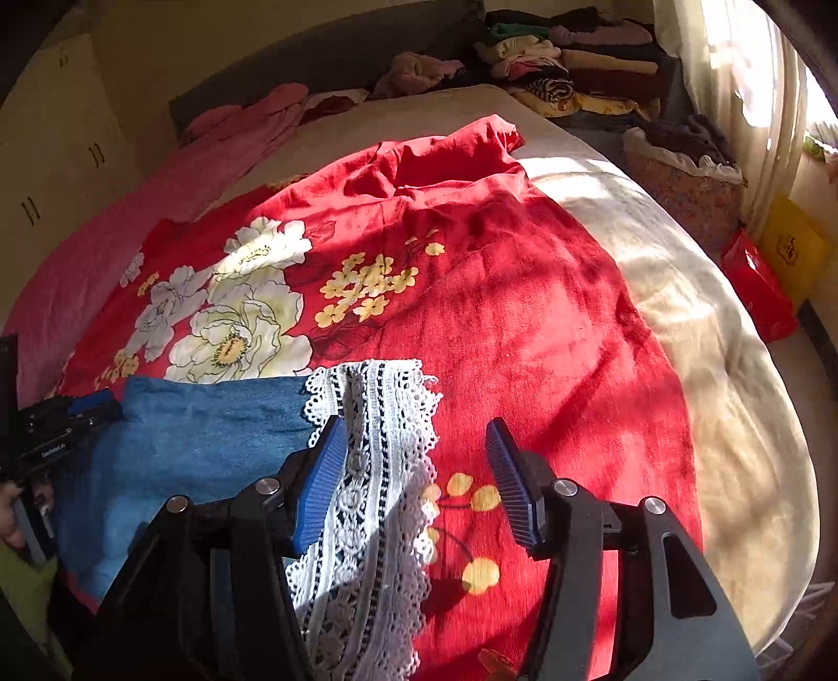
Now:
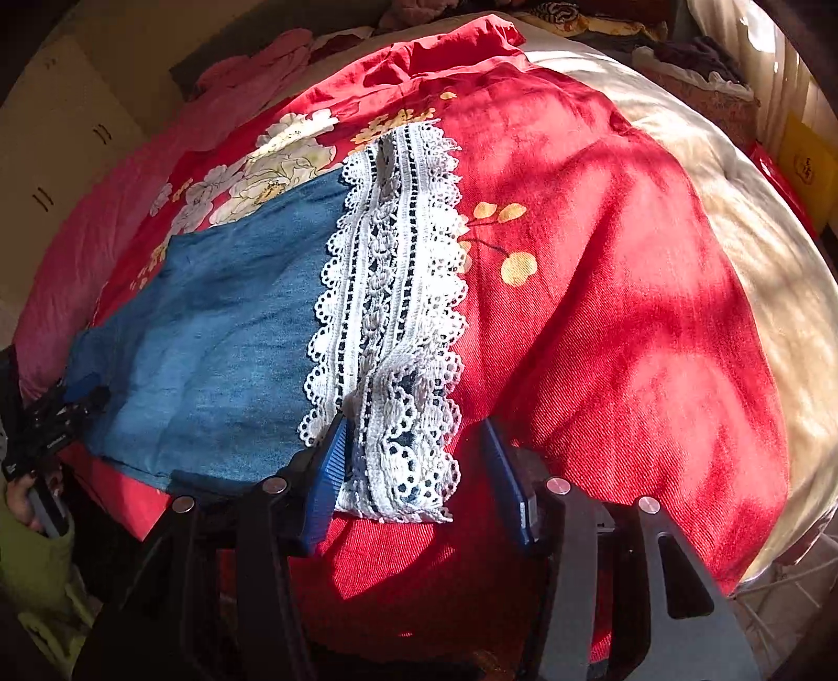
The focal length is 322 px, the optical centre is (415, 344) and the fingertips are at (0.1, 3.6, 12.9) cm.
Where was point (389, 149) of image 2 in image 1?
[359, 398]
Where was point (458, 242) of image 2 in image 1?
[426, 531]
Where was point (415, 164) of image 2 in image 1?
[387, 441]
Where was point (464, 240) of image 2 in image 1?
[433, 528]
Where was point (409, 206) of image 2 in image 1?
[375, 502]
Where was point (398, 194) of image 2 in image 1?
[367, 478]
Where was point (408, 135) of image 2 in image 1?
[381, 393]
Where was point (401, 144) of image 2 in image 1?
[373, 404]
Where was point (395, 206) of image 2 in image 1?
[363, 499]
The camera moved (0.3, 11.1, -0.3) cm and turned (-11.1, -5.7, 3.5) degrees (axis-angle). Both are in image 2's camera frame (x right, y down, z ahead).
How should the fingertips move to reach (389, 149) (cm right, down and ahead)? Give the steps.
Same point in image 1: (359, 398)
Lens distortion: too large to triangulate
Estimated depth ~ 16.2 cm
Right of the camera ~ -1.5 cm
Down from the camera ~ -11.3 cm
From the fingertips = (right, down, depth) - fingertips = (-1.5, -11.3, 16.2) - (0.1, 3.6, 12.9) = (-1.6, -14.9, 3.3) cm
Between the fingers? no
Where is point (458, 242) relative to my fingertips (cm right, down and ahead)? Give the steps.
Same point in image 1: (426, 531)
Lens distortion: too large to triangulate
Estimated depth ~ 14.8 cm
Right of the camera ~ 2.0 cm
Down from the camera ~ -4.9 cm
From the fingertips = (right, down, depth) - fingertips = (2.0, -4.9, 14.8) - (0.1, 3.6, 12.9) = (1.9, -8.5, 1.9) cm
Between the fingers? no
